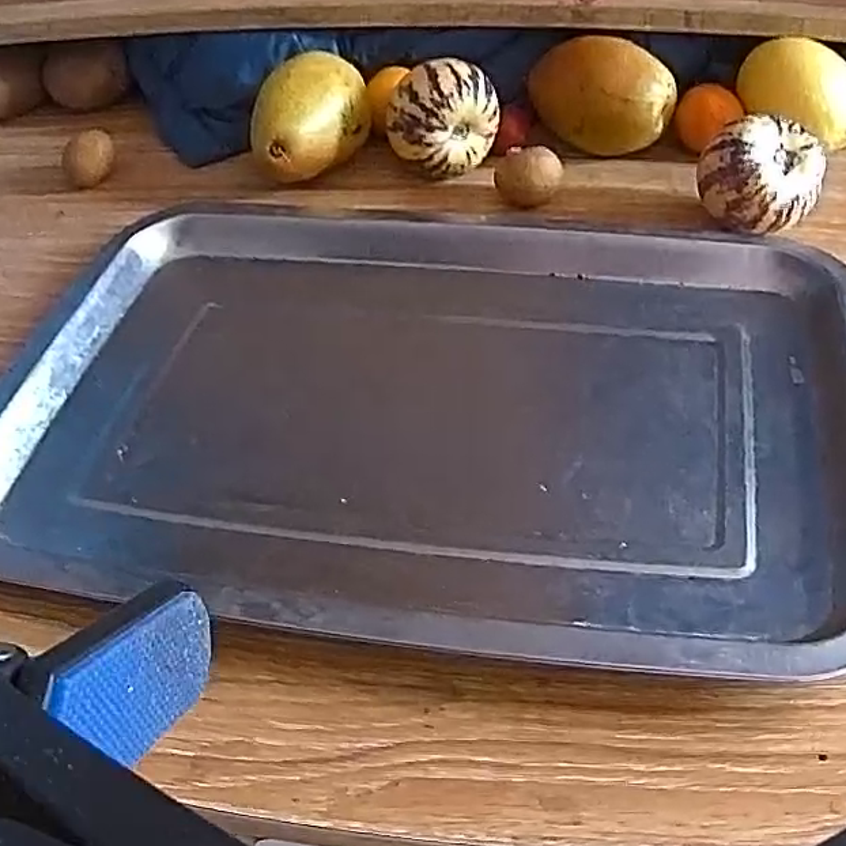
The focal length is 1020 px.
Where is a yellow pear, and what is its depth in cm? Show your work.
Position in the image: (309, 114)
Opposite edges: (250, 116), (369, 116)
Size in the image = 369 − 250 = 119 px
True size ≈ 5.4 cm
Depth = focal length × true size / size in the image = 1020 × 5.4 / 119 = 46.3 cm
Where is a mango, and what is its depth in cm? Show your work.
Position in the image: (604, 94)
Opposite edges: (528, 96), (679, 96)
Size in the image = 679 − 528 = 151 px
True size ≈ 7.1 cm
Depth = focal length × true size / size in the image = 1020 × 7.1 / 151 = 48.0 cm
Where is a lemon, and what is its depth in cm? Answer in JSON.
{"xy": [799, 91], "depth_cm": 45.1}
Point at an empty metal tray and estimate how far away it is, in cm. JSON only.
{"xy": [23, 418], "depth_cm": 32.9}
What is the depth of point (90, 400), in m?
0.346
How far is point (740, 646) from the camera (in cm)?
25.1
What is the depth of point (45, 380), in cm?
34.3
